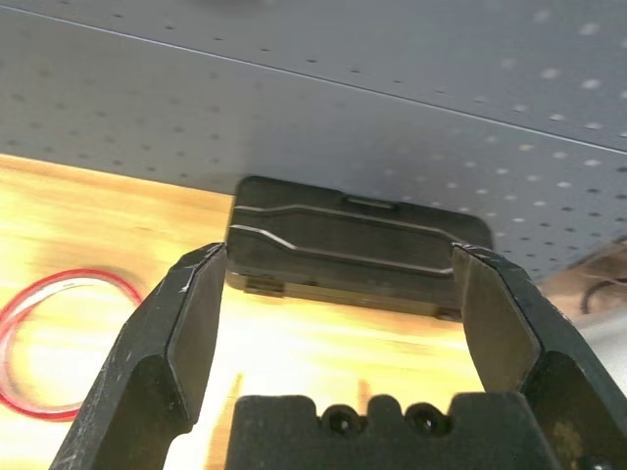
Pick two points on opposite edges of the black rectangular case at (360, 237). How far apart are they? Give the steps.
True size ≈ 8.0 cm
Endpoints: (349, 304), (367, 198)
Size in the image = √((367 - 349)² + (304 - 198)²) = 108 px
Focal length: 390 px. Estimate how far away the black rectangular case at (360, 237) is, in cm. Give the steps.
Distance from the camera = focal length × true size / size in the image = 390 × 8.0 / 108 = 28.9 cm
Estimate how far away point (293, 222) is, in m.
0.268
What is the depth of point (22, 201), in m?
0.273
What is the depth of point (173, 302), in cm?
9.0
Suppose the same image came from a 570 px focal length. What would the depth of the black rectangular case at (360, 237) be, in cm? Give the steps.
Distance from the camera = focal length × true size / size in the image = 570 × 8.0 / 108 = 42.2 cm
